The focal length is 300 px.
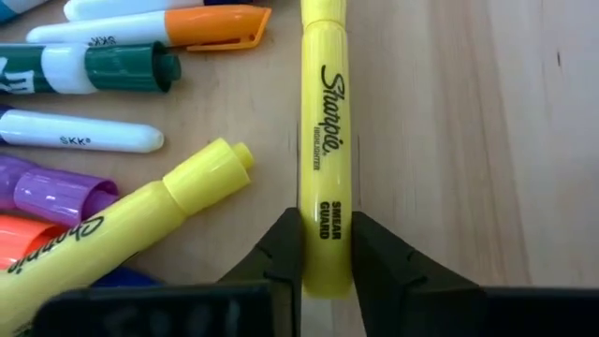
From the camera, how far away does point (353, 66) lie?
0.392ft

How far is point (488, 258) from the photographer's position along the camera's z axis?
0.367 feet

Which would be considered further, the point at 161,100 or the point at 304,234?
the point at 161,100

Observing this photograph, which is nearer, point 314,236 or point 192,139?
point 314,236

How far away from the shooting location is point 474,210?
11.4 cm

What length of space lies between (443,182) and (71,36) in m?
0.145

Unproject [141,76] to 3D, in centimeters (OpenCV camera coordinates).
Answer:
(-5.4, -3.2, 10.1)

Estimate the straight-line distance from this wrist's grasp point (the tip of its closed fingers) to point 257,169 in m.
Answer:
0.033

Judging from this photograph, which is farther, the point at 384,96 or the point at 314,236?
the point at 384,96

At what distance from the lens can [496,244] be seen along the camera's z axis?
11.3cm

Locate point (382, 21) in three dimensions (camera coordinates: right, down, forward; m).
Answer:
(0.033, -0.061, 0.123)

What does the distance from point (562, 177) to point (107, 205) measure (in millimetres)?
167

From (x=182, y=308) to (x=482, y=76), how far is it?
0.134 m

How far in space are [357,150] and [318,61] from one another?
0.035 metres

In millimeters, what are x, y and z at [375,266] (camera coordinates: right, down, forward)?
(18, 23, 74)

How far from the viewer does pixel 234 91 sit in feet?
0.381

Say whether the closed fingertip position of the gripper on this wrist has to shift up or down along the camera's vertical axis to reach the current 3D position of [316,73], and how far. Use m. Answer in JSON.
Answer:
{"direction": "up", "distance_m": 0.052}

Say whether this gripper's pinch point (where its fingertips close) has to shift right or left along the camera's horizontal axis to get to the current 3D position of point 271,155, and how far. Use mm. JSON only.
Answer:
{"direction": "left", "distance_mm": 21}

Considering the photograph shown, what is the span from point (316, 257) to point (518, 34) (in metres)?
0.124

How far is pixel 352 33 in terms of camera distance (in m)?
0.121

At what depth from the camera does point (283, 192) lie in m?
0.112

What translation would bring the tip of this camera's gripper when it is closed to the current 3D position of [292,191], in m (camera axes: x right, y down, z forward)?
(-0.014, -0.012, 0.002)

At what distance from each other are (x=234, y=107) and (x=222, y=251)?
53 mm

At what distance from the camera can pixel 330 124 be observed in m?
0.097

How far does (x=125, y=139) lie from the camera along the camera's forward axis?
103 millimetres
